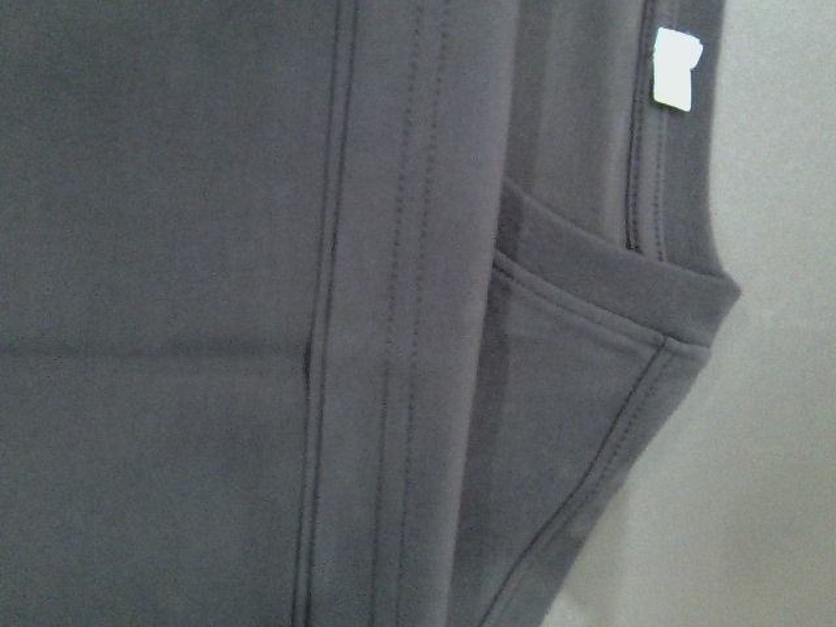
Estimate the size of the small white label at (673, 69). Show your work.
Physical size: about 1.9 cm
Opposite edges: (667, 104), (681, 32)
Size in pixels = sqrt((681 - 667)^2 + (104 - 32)^2) = 73 px
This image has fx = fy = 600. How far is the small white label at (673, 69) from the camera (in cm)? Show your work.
Depth = focal length * physical size / size in pixels = 600 * 1.9 / 73 = 15.6 cm
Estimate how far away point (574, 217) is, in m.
0.150
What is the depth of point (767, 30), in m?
0.162
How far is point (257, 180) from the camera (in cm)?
13.8
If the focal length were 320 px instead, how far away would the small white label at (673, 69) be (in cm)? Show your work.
Depth = focal length * physical size / size in pixels = 320 * 1.9 / 73 = 8.3 cm
